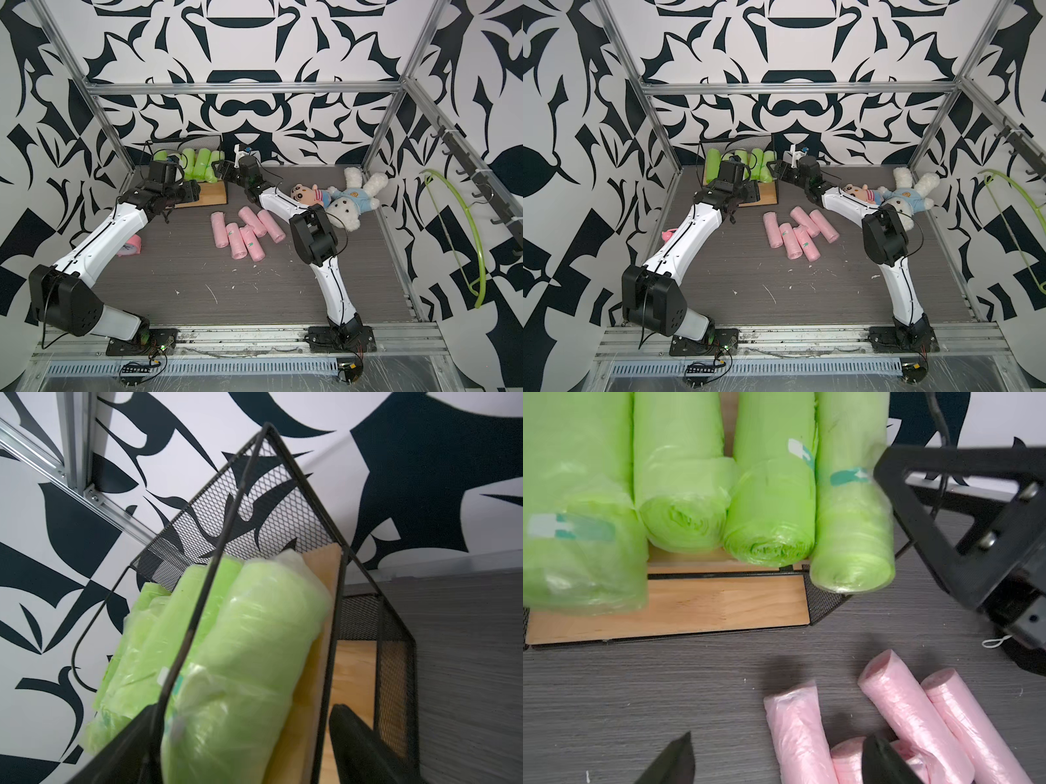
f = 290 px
Prompt: how far to the pink rolls @ [927, 730] from the fingertips
A rough figure will do.
Response: approx. 11 inches

